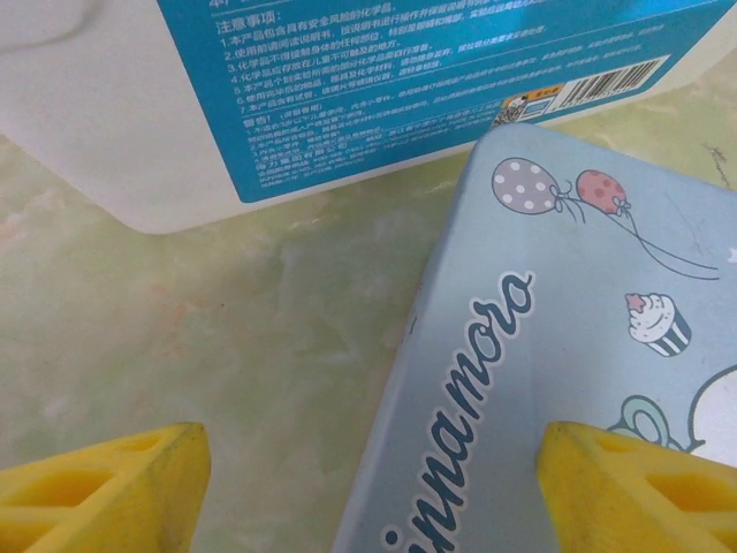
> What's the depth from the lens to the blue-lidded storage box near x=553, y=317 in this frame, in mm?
Around 102 mm.
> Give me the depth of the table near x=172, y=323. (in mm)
About 169 mm from the camera.
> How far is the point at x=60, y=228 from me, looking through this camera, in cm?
Its depth is about 17.8 cm.
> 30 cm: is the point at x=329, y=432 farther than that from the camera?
No.
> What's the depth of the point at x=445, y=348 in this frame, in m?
Looks like 0.098 m.
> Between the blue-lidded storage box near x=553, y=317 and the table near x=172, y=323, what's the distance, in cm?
I'd say 13.4 cm.
